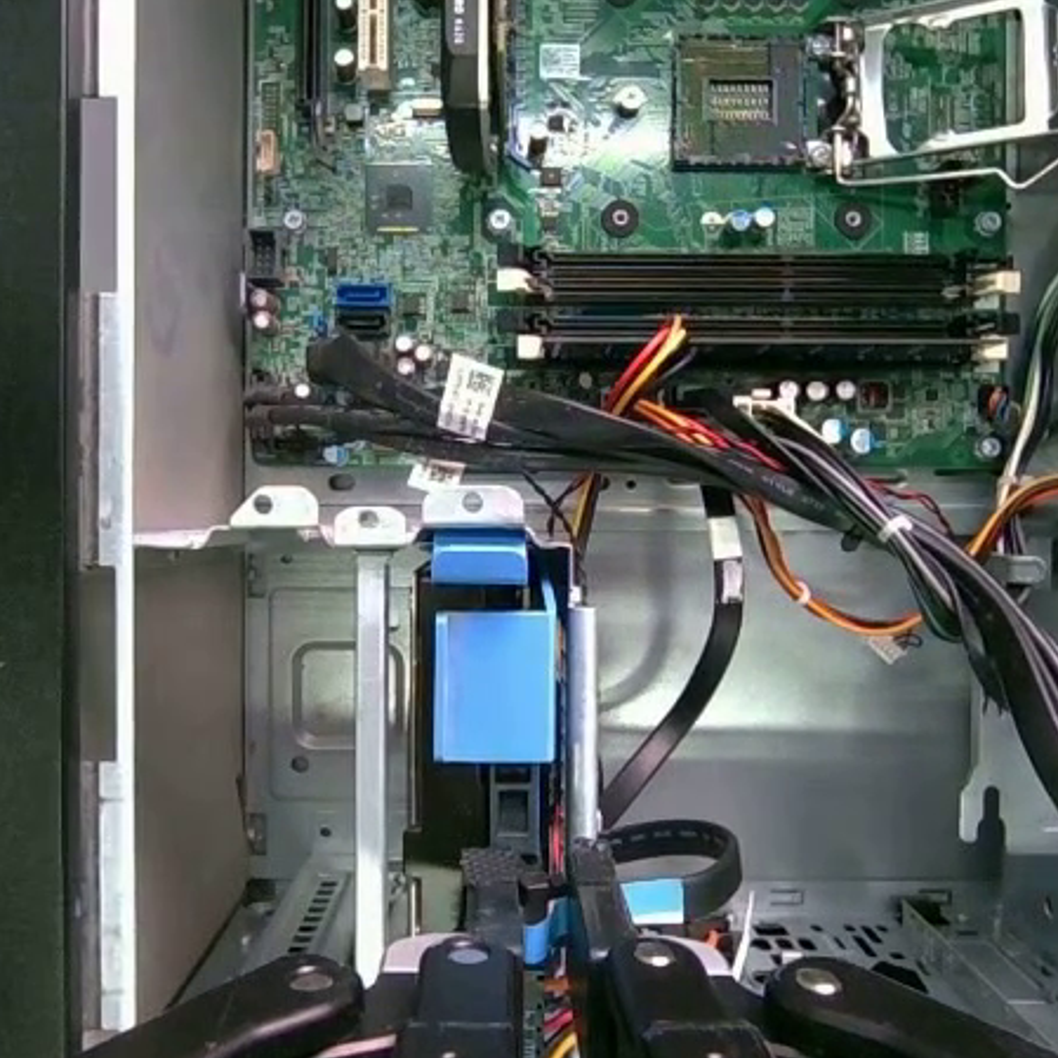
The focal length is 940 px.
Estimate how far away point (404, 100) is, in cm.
29.9
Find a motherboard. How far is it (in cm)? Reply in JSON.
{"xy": [526, 154], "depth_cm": 29.9}
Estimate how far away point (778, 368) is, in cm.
29.4
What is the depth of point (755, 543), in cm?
31.7
